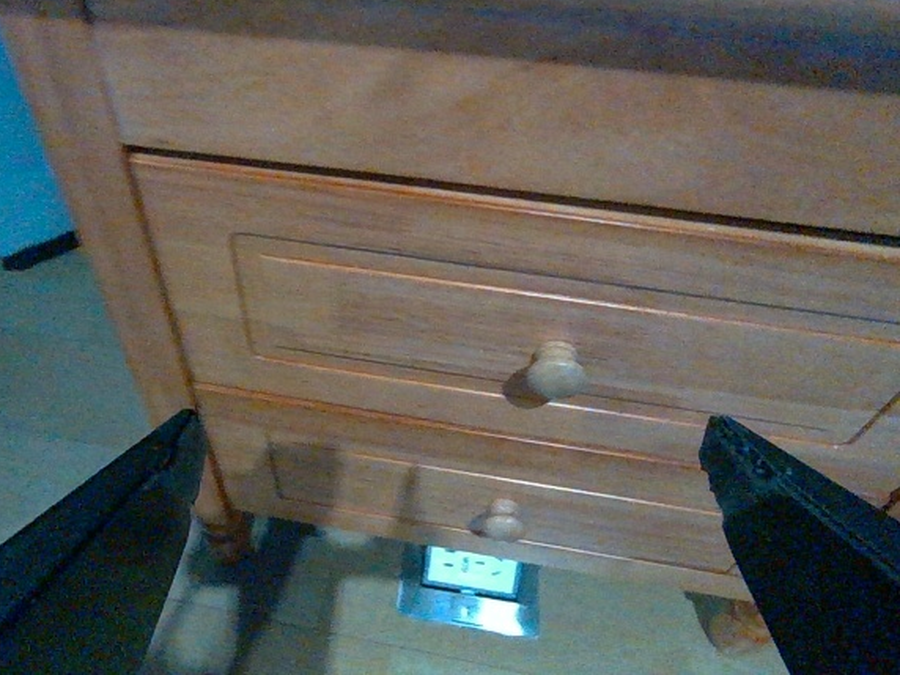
fingers to the round knob @ x=556, y=375 how far
(Unit: mm) Digits only.
Answer: 169
In the wrist cam, what up/down offset separates the end effector's pointing axis from the drawer @ x=328, y=458, in mm? Digits only. Use signs: + is up.
Answer: -194
Is the drawer @ x=328, y=458 still farther away than 100 mm along the line the tool tip is pointing? True or false?
Answer: true
What's the horizontal offset of the drawer @ x=328, y=458 from the tool tip in this view, in mm? Digits only. Use signs: + is left.
Answer: +49
